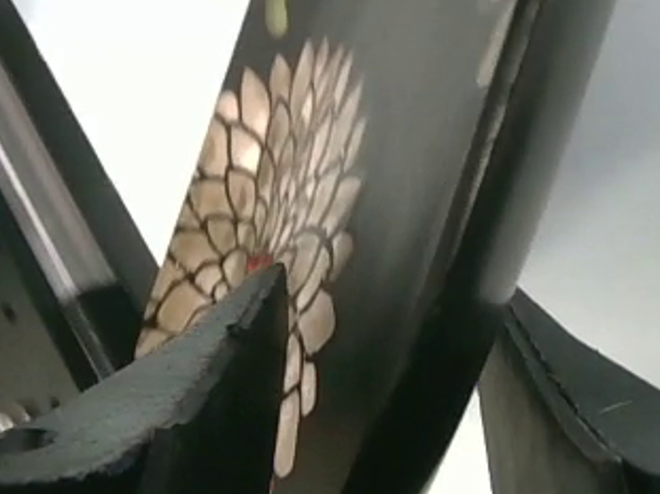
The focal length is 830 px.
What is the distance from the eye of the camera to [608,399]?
0.09 meters

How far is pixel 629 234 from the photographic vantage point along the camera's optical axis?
0.19m

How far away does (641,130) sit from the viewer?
0.19 meters

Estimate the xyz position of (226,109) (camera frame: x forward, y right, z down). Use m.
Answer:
(0.246, -0.029, -0.041)

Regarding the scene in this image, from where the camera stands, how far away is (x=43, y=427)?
8.5 cm

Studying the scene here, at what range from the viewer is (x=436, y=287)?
0.362ft

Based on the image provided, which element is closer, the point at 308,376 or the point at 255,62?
the point at 308,376

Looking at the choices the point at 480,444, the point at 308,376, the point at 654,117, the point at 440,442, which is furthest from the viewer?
the point at 480,444

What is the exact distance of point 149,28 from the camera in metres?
0.28

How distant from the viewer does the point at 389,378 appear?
11.4 centimetres

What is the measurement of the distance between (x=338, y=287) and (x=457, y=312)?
0.137 ft

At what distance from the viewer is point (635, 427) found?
3.11 inches

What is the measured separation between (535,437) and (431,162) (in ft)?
0.15

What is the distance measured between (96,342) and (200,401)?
22.8cm

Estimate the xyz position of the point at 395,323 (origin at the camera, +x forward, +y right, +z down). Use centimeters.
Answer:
(11.8, 1.0, 1.0)

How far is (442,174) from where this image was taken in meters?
0.12

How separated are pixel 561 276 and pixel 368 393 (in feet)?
0.34

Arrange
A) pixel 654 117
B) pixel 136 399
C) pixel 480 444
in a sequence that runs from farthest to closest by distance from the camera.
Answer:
pixel 480 444 > pixel 654 117 > pixel 136 399

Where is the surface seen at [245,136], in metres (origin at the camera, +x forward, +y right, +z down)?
(0.234, -0.022, -0.031)

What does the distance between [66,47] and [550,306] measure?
196 mm

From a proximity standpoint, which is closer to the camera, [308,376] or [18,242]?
[308,376]

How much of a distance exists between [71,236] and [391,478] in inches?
9.00

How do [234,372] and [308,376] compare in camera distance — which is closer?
[234,372]
